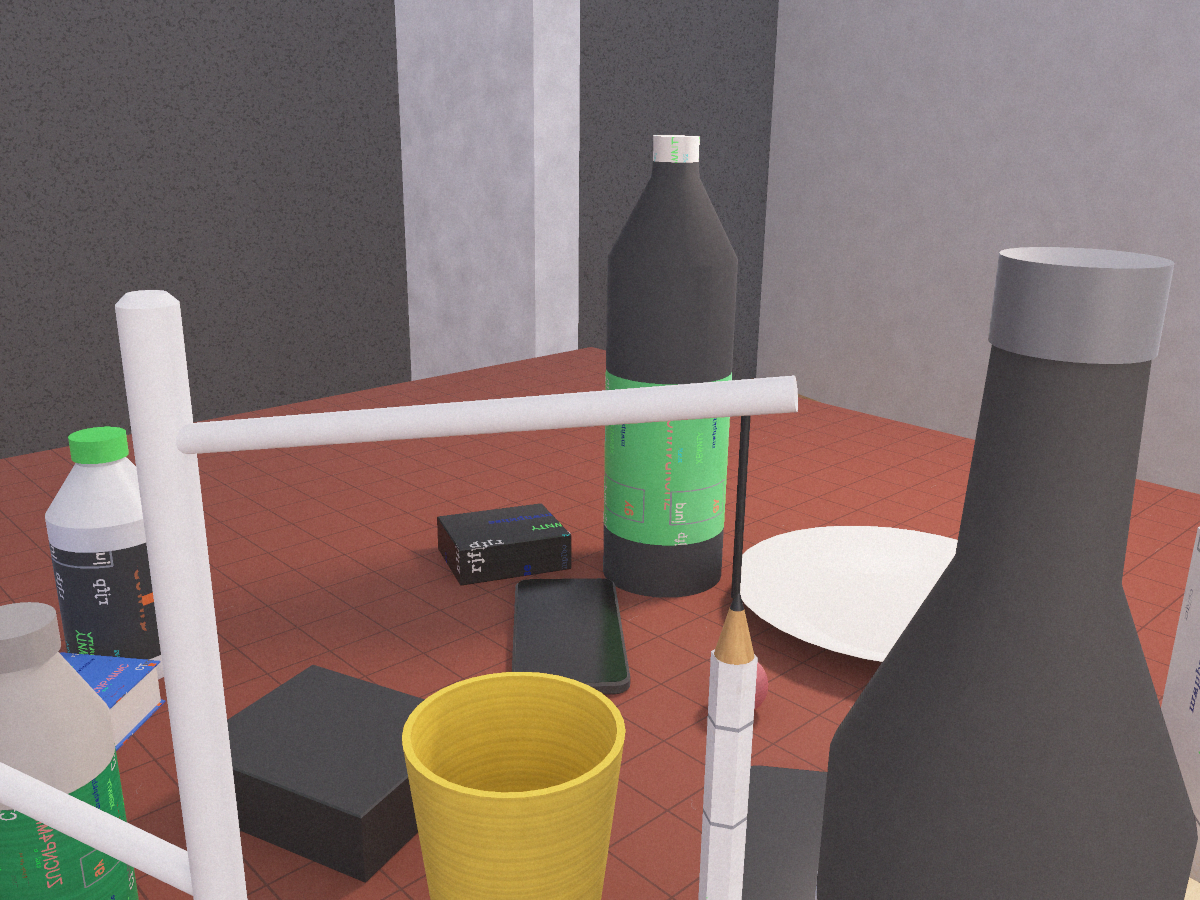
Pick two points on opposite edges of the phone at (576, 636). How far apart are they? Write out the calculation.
Physical span ~ 7.0 cm
Endpoints: (513, 636), (623, 636)
Span in the image = 623 - 513 = 110 px
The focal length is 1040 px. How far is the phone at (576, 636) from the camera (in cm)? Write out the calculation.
Depth = focal length * physical span / span in the image = 1040 * 7.0 / 110 = 66.2 cm
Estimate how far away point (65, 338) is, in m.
3.267
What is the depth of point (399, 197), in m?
3.635
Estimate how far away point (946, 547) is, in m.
0.777
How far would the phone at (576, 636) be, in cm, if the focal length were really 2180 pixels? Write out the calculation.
Depth = focal length * physical span / span in the image = 2180 * 7.0 / 110 = 138.7 cm
